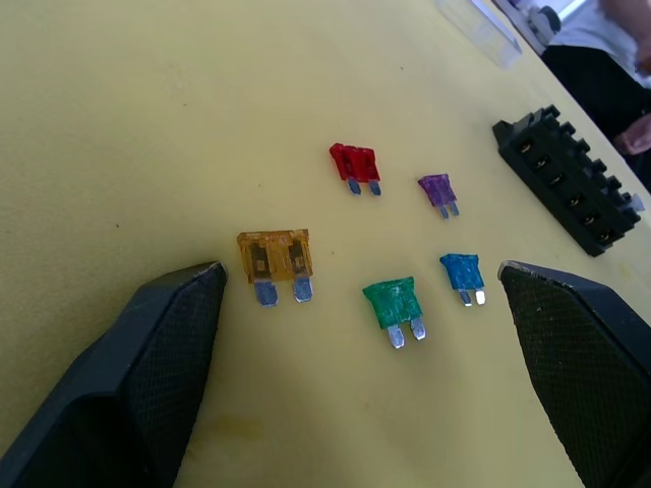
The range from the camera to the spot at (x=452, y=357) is 12.0 cm.
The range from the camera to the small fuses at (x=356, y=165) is 14.0 cm.
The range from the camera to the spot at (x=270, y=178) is 11.5 cm.
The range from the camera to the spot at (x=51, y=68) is 9.3 cm.
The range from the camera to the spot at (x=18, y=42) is 9.1 cm.
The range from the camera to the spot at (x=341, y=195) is 13.0 cm.
